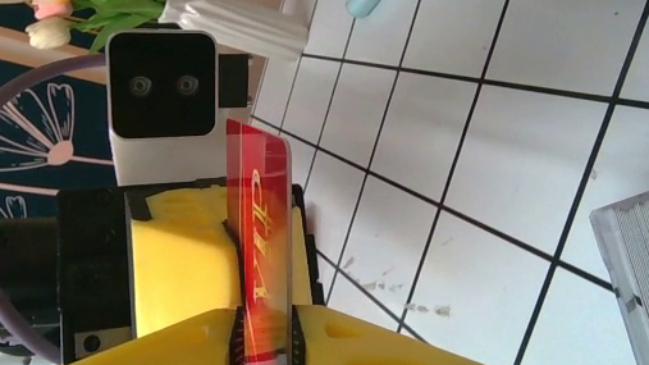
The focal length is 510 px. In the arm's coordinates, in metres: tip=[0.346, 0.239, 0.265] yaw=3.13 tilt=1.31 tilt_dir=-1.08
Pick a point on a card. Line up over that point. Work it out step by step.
Card: pixel (264, 218)
Where the gripper would land: (266, 333)
Error right in the picture ≈ 0.013 m
Error up in the picture ≈ 0.016 m
Picture right, in the arm's axes = (cos(yaw), sin(yaw)) = (cos(3.13), sin(3.13)) = (-1.000, 0.012)
Picture up, in the arm's axes = (-sin(yaw), cos(yaw)) = (-0.012, -1.000)
Move = error right × picture right + error up × picture up = 0.013 × (-1.000, 0.012) + 0.016 × (-0.012, -1.000) = (-0.013, -0.016) m
Goal = tip + move = (0.346, 0.239) + (-0.013, -0.016) = (0.333, 0.223) m
Length of the move = √((-0.013)² + (-0.016)²) = 0.021 m
Lined up to begin with (within 0.02 m)? 0.021 ≥ 0.02, so no
